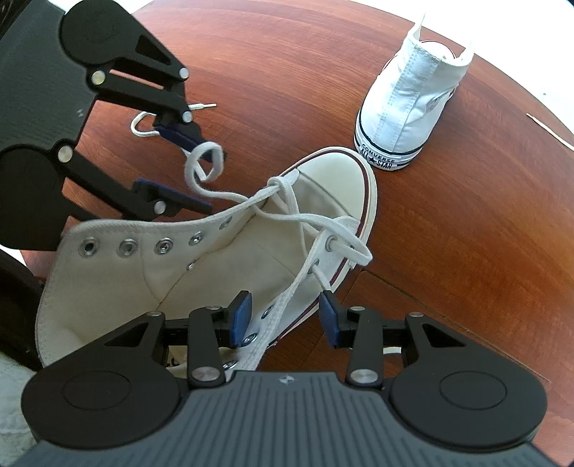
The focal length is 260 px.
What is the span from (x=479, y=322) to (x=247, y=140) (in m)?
0.312

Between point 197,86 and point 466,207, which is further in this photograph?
point 197,86

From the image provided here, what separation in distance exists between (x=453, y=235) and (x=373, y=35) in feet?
1.072

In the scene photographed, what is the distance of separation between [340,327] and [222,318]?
41mm

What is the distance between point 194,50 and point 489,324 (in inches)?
21.00

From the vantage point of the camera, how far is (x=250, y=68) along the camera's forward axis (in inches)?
12.30

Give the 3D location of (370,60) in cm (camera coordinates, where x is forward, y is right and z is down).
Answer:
(31.0, 12.1, -23.5)

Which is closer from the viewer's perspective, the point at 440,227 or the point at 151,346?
the point at 151,346

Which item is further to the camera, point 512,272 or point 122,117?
point 122,117

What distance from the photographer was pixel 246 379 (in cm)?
5.7

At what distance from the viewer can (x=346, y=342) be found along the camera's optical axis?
0.280ft

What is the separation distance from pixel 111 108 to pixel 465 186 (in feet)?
1.658

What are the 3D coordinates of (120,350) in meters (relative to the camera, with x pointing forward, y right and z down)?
(0.060, -0.045, 0.034)

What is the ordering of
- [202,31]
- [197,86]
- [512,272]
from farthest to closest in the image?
[202,31] > [197,86] > [512,272]

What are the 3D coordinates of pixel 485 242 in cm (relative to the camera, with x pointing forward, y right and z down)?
(23.1, 21.7, 1.4)

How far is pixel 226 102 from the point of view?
0.296 m

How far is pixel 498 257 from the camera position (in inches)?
8.85

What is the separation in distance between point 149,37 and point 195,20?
38.8 centimetres

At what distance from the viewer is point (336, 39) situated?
0.325 meters

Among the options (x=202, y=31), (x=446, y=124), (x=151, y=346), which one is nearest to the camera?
(x=151, y=346)

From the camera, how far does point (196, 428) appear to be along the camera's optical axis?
40 mm

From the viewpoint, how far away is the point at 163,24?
37.8cm

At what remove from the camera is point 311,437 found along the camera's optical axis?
1.55 inches
